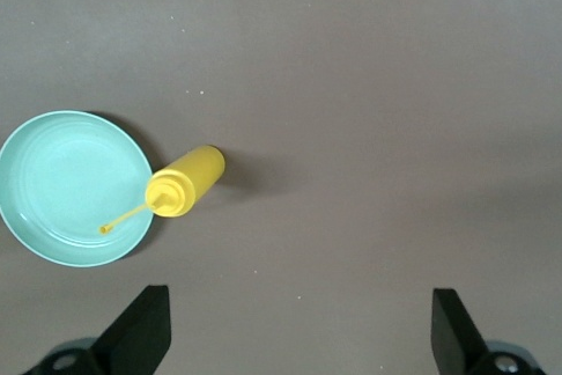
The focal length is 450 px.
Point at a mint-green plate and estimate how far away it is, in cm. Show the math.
Location: (71, 171)
Endpoints: (70, 111), (74, 265)
Apparent size = √((74 − 70)² + (265 − 111)²) = 154 px
True size ≈ 19.6 cm
Depth = focal length × true size ÷ apparent size = 450 × 19.6 ÷ 154 = 57.3 cm
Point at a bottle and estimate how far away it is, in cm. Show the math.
Location: (178, 185)
Endpoints: (168, 164), (200, 196)
Apparent size = √((200 − 168)² + (196 − 164)²) = 45 px
True size ≈ 4.4 cm
Depth = focal length × true size ÷ apparent size = 450 × 4.4 ÷ 45 = 44.0 cm
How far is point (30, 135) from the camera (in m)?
0.546
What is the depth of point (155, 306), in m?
0.137
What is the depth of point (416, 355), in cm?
61.0
